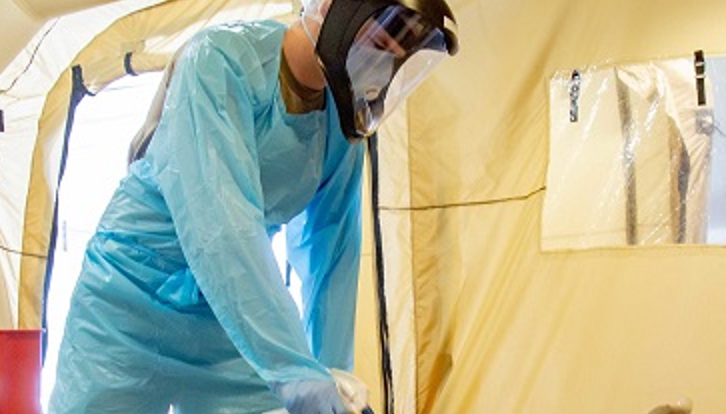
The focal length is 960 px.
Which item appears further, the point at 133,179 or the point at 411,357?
the point at 411,357

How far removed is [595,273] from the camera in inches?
126

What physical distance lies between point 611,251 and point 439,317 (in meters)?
0.66

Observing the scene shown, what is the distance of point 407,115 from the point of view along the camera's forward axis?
3.57 meters

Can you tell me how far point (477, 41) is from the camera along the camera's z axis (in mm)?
3516

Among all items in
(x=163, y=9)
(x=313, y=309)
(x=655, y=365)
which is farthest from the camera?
(x=163, y=9)

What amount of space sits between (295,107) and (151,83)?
278 cm

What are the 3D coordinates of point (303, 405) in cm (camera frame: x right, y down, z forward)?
(-8, 26, 126)

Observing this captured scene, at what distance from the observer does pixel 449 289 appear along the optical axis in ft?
11.2

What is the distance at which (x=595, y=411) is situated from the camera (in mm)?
3124

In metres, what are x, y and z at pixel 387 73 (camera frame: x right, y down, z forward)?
(0.04, -0.22, 1.58)

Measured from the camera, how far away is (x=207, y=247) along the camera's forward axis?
1.36 meters

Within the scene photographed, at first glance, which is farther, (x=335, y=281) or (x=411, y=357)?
(x=411, y=357)

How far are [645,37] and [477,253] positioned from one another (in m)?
0.94

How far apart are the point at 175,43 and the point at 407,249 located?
1366 mm

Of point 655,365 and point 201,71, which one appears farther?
point 655,365

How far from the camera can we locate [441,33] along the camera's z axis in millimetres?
1585

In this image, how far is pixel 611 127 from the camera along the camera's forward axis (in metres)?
3.23

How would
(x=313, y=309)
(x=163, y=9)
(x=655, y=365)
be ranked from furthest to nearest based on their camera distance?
1. (x=163, y=9)
2. (x=655, y=365)
3. (x=313, y=309)

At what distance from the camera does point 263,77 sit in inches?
62.2

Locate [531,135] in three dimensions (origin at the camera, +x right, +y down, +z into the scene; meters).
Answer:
(0.60, -0.25, 3.39)

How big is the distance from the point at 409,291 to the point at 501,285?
0.34m

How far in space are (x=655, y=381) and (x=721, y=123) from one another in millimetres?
875
